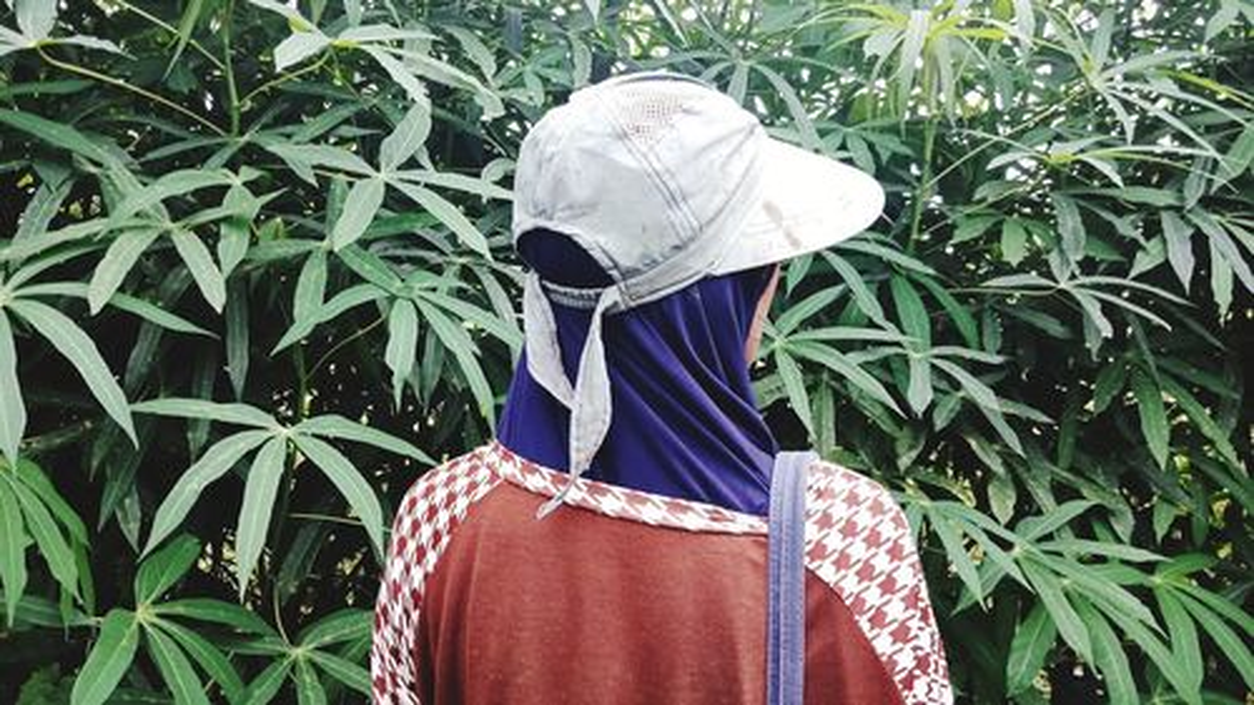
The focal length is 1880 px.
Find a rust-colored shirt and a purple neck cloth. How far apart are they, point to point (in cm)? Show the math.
Rust-colored shirt: at (638, 593), depth ~ 137.5 cm
Purple neck cloth: at (655, 387), depth ~ 136.4 cm
Gap in the image plane ~ 15.1 cm
Depth gap = 137.5 - 136.4 = 1.1 cm
Total distance = sqrt(gap in the image plane**2 + depth gap**2) = sqrt(15.1**2 + 1.1**2) = 15.1 cm
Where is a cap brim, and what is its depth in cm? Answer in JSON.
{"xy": [801, 209], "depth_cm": 146.3}
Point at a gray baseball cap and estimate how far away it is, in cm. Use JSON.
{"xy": [663, 214], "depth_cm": 135.7}
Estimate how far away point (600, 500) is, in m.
1.389
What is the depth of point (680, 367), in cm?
136.4
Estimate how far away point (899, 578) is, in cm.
134.5
